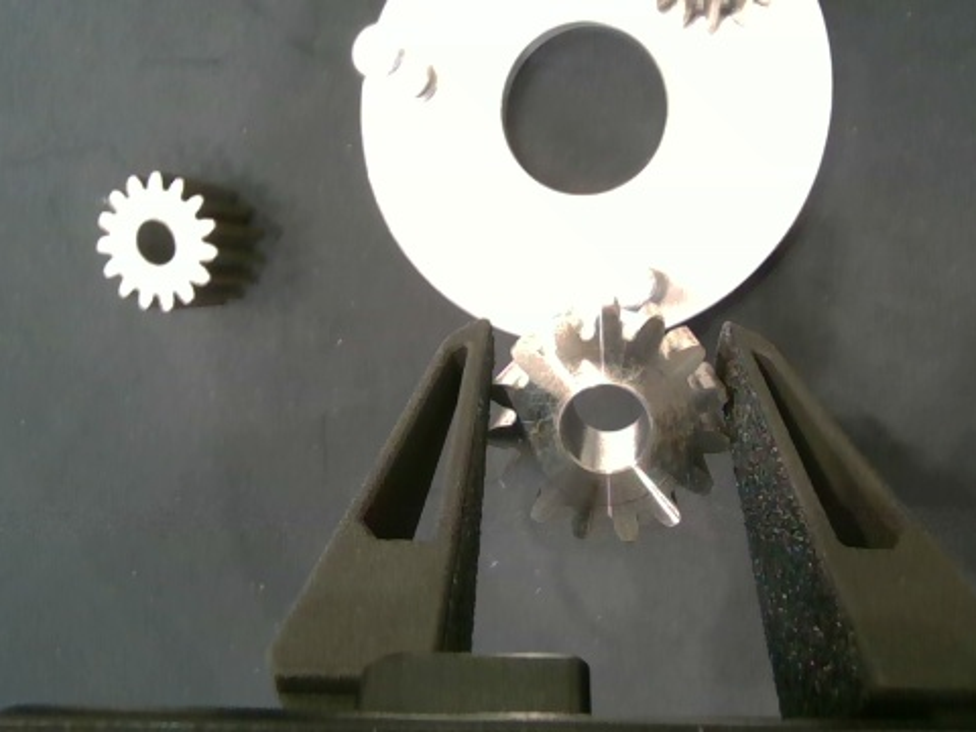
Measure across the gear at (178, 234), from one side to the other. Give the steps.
Real size ≈ 3.9 cm
Edges: (169, 309), (186, 182)
Size in the image = √((186 - 169)² + (309 - 182)²) = 128 px
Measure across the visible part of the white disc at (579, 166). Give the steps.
Real size ≈ 13.4 cm
Edges: (367, 166), (818, 166)
Size in the image = 818 - 367 = 451 px
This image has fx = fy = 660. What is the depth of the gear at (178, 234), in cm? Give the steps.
Depth = focal length × real size / size in the image = 660 × 3.9 / 128 = 20.1 cm
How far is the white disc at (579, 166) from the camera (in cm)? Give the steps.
Depth = focal length × real size / size in the image = 660 × 13.4 / 451 = 19.6 cm
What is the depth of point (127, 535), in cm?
24.7
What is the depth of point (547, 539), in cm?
22.0
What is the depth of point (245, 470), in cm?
23.5
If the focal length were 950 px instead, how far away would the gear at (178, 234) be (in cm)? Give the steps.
Depth = focal length × real size / size in the image = 950 × 3.9 / 128 = 28.9 cm
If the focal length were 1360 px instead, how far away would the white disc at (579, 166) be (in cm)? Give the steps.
Depth = focal length × real size / size in the image = 1360 × 13.4 / 451 = 40.4 cm
